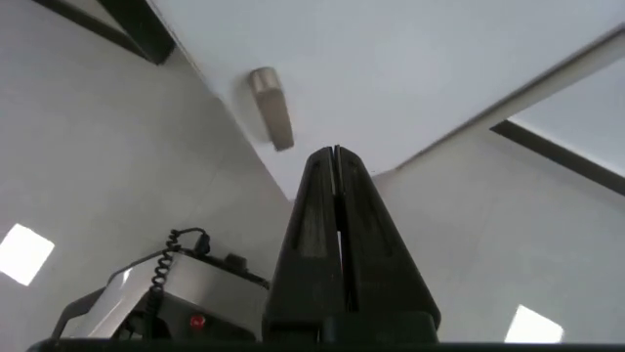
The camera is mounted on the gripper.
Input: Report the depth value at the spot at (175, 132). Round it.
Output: Somewhere near 40 in.
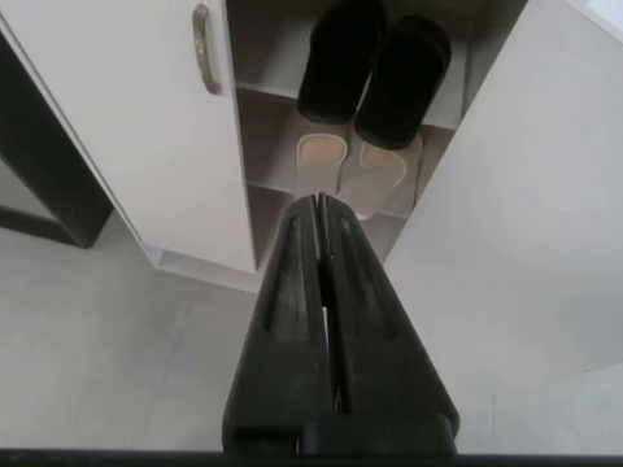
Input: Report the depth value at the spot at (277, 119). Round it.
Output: Somewhere near 35 in.
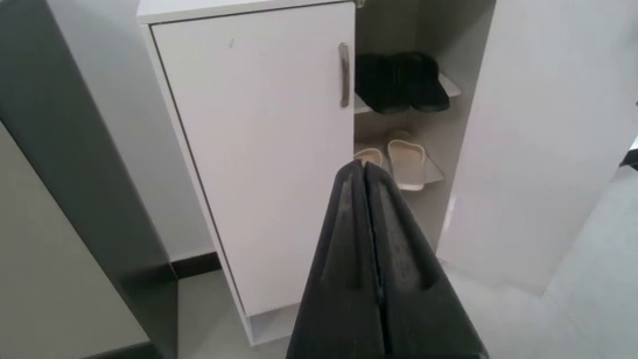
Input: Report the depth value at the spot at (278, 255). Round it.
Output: Somewhere near 32 in.
